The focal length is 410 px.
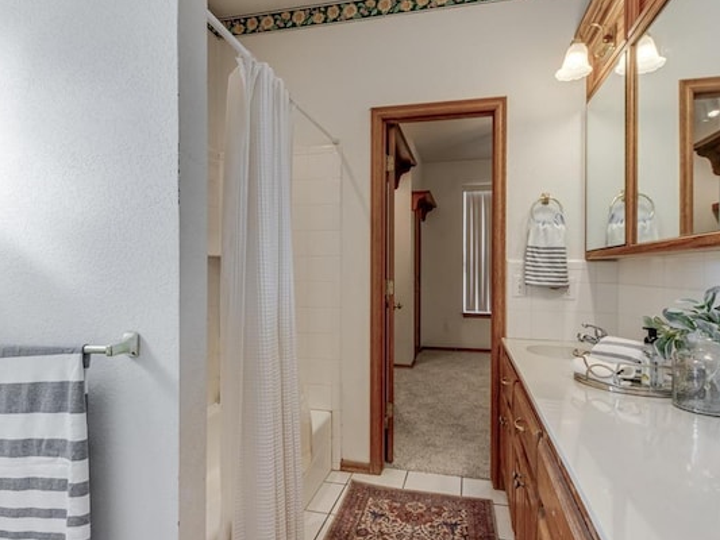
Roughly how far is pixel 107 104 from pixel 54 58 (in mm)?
176

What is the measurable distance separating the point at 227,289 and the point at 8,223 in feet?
1.89

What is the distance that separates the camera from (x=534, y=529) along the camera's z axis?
44.0 inches

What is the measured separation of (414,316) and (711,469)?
14.0 ft

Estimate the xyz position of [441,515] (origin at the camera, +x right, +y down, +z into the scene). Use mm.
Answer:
(388, 1179, 1955)

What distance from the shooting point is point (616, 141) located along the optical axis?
1.79 m

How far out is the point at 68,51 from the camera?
0.89 meters

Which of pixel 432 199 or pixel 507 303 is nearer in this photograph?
pixel 507 303

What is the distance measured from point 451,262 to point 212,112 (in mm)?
4032

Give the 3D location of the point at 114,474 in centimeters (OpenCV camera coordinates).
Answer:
(-53, 44, 87)

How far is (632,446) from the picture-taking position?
2.79 feet

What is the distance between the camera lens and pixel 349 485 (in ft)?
7.31

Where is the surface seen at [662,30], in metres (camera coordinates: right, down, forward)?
(1.02, -0.81, 1.39)

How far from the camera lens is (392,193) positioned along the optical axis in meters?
2.58

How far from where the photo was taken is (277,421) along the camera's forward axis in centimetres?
144

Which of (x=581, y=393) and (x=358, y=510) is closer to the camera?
(x=581, y=393)

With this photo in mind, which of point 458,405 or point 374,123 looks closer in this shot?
point 374,123

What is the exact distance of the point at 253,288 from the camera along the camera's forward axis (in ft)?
4.60

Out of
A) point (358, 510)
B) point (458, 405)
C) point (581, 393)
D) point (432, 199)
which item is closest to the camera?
point (581, 393)

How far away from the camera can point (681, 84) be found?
1275 mm

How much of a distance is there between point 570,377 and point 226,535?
4.19 ft

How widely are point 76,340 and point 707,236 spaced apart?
61.5 inches

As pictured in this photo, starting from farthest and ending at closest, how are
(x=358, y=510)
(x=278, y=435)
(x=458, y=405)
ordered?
(x=458, y=405) > (x=358, y=510) > (x=278, y=435)
